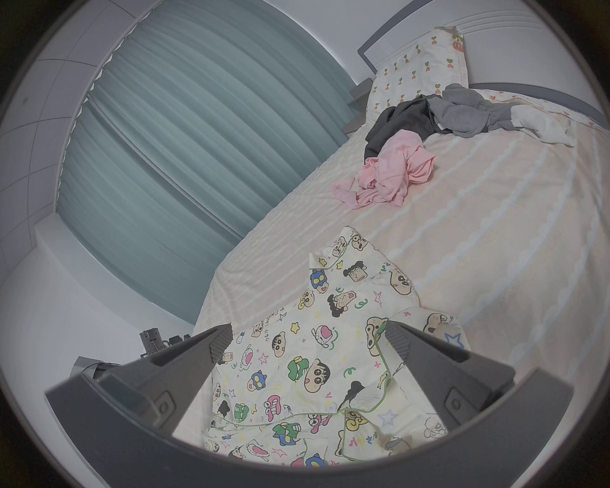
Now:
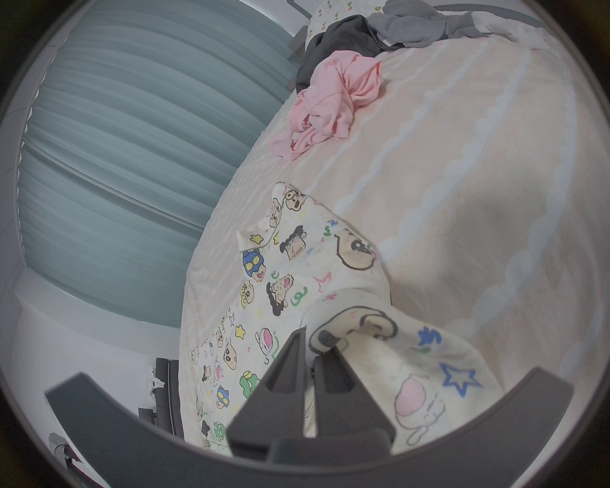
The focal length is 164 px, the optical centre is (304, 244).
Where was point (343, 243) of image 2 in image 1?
[394, 276]
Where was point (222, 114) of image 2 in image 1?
[283, 142]
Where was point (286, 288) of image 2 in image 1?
[350, 299]
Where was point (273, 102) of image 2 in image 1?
[328, 140]
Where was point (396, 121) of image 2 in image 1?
[436, 206]
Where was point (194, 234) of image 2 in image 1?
[232, 239]
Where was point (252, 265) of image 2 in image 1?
[318, 280]
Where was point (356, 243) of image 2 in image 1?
[401, 277]
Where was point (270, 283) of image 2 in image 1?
[333, 295]
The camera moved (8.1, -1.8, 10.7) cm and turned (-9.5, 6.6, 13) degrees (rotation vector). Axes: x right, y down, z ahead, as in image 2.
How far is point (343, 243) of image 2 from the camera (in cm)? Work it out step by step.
Match in image 1: (394, 276)
Lens distortion: too large to triangulate
Estimated depth: about 13.9 cm
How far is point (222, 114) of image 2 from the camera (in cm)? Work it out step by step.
Match in image 1: (283, 142)
Lens distortion: too large to triangulate
Estimated depth: about 88.5 cm
